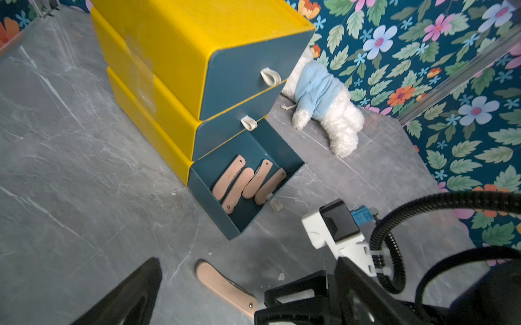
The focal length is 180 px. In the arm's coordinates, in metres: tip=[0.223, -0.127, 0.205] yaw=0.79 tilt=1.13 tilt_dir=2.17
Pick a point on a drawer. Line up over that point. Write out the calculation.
Drawer: pixel (207, 44)
Spot straight below the gripper: (198, 288)
Error right in the image ≈ -0.047 m, ignoring height (the point only appears right of the landing spot because of the viewpoint)
Error up in the image ≈ 0.132 m
Image right, in the arm's axes = (cos(yaw), sin(yaw)) = (cos(0.79), sin(0.79)) = (0.704, 0.710)
Image up, in the arm's axes = (-sin(yaw), cos(yaw)) = (-0.710, 0.704)
Move = error right × image right + error up × image up = -0.047 × (0.704, 0.710) + 0.132 × (-0.710, 0.704) = (-0.127, 0.060) m
Goal = tip + move = (0.223, -0.127) + (-0.127, 0.060) = (0.096, -0.067) m
Distance to move = √((-0.127)² + 0.060²) = 0.140 m
Lined up to begin with (within 0.02 m)? 0.140 ≥ 0.02, so no
